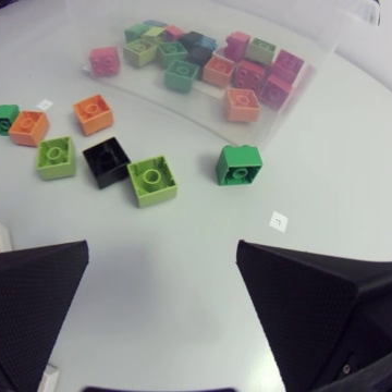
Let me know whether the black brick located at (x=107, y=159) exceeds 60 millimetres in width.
No
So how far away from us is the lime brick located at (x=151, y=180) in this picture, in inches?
The depth is 8.0 inches.
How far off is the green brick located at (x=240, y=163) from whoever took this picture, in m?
Somewhere near 0.190 metres.
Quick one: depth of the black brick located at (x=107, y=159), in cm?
The black brick located at (x=107, y=159) sits about 20.6 centimetres away.
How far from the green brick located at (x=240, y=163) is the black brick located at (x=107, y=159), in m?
Around 0.110 metres.
